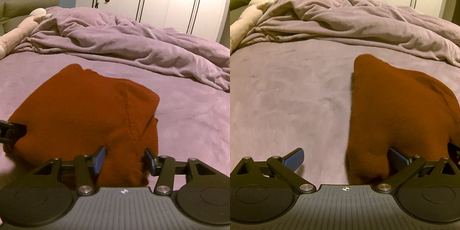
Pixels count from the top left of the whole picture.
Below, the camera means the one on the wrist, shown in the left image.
Q1. How much further away from here is the spot at pixel (x=43, y=32) than the crumpled purple duvet near (x=140, y=44) in millimeters?
A1. Estimated 127 millimetres.

Q2. Find which of the spot at pixel (x=65, y=109) and the spot at pixel (x=203, y=23) lies farther from the camera.
A2. The spot at pixel (x=203, y=23) is deeper.

Q3. Now determine: the spot at pixel (x=134, y=115) or the spot at pixel (x=108, y=139), which is farther from the camera?
A3. Farther: the spot at pixel (x=134, y=115)

